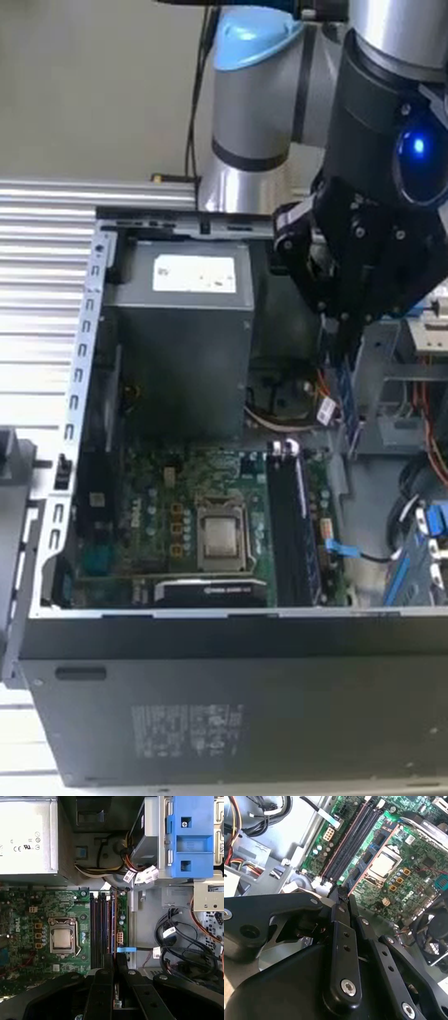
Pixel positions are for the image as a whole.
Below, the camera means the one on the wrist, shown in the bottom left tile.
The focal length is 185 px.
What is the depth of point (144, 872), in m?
0.22
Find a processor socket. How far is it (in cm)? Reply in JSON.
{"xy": [62, 938], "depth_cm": 33.7}
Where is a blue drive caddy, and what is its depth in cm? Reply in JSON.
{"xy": [190, 838], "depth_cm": 18.7}
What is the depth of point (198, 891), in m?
0.19
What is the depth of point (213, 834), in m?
0.19
